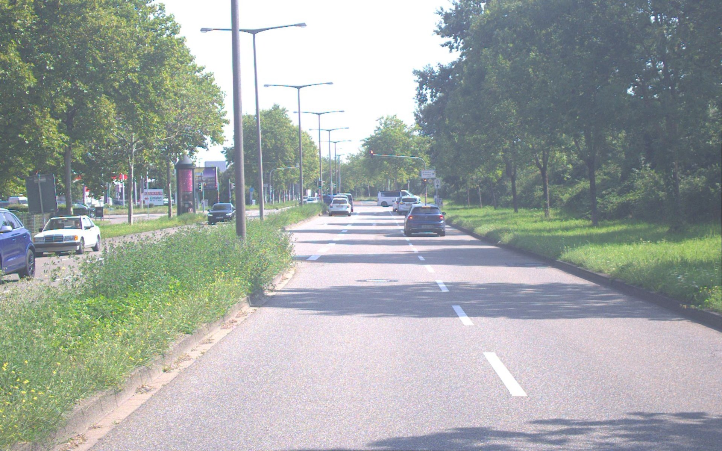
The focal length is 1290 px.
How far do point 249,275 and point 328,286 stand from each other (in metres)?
4.04

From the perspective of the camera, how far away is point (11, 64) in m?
42.8

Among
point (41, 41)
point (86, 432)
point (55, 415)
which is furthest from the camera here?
point (41, 41)

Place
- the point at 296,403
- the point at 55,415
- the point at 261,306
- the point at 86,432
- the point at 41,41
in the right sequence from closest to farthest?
the point at 55,415 < the point at 86,432 < the point at 296,403 < the point at 261,306 < the point at 41,41

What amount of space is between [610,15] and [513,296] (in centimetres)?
1750

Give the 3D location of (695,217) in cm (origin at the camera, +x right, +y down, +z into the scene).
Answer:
(969, -11, 3702)

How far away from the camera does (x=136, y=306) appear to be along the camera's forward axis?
1313cm

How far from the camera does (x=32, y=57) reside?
143 feet

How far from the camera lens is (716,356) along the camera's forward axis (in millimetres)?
12895

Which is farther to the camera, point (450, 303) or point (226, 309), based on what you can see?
point (450, 303)

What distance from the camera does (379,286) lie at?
22.7 meters

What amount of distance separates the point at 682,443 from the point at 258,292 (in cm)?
1111

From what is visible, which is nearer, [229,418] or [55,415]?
[55,415]

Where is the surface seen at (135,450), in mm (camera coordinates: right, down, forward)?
(-1378, 1406, 7941)

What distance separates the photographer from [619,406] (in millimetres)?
9636

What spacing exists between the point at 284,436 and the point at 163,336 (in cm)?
314

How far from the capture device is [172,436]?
8.43 meters

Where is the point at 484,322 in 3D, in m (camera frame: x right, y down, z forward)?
(1.59, 1.28, 16.35)

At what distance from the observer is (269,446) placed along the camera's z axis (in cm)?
796

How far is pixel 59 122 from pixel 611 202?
79.1 ft

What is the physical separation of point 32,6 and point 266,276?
25245mm

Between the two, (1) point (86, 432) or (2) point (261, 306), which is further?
(2) point (261, 306)

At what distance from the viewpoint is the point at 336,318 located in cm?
1684
